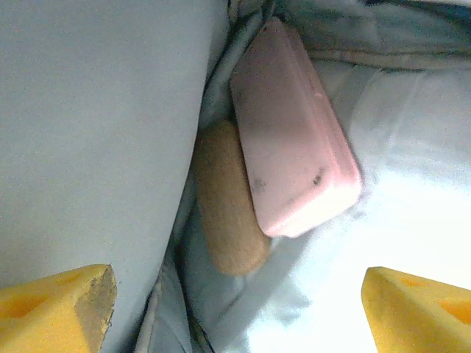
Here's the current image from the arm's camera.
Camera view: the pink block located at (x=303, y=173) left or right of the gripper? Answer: right
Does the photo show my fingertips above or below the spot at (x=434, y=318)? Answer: above
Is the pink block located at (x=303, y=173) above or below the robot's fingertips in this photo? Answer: above
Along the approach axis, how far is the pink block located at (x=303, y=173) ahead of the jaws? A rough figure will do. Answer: 11 cm
